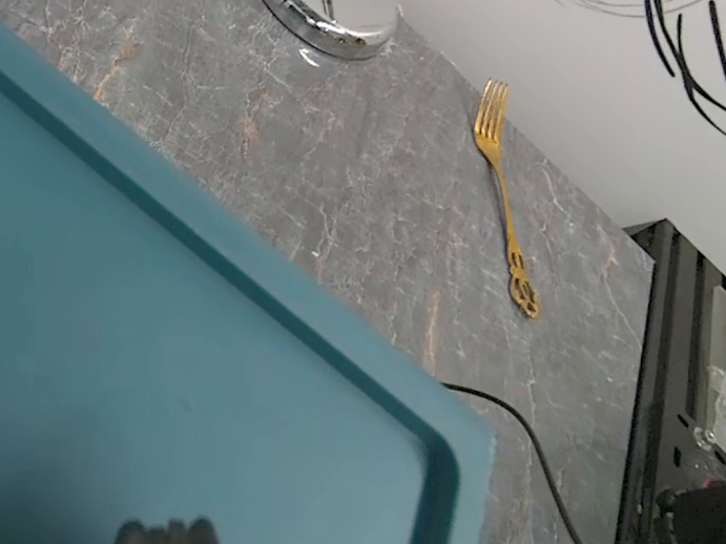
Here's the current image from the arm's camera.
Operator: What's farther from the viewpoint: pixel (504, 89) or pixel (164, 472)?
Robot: pixel (504, 89)
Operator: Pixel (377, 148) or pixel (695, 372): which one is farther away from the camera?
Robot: pixel (695, 372)
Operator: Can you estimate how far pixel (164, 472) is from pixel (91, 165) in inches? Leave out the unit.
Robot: 2.0
